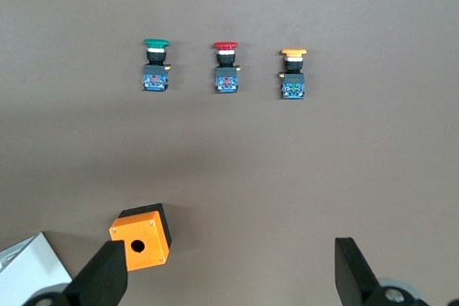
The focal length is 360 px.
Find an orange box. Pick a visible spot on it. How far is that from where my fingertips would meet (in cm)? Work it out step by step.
Where the fingertips would meet: at (230, 245), depth ~ 16.4 cm
Orange box: at (143, 228), depth ~ 54.6 cm
Forward = object depth - fingertip depth = 54.6 - 16.4 = 38.2 cm
Right of the fingertips ~ -16.0 cm
Down from the fingertips ~ 11.4 cm
Distance = sqrt(forward**2 + right**2 + down**2) = sqrt(38.2**2 + (-16.0)**2 + 11.4**2) = 43.0 cm
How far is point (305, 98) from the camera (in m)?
0.58
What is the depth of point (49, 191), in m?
0.59
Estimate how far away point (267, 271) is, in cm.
63.8
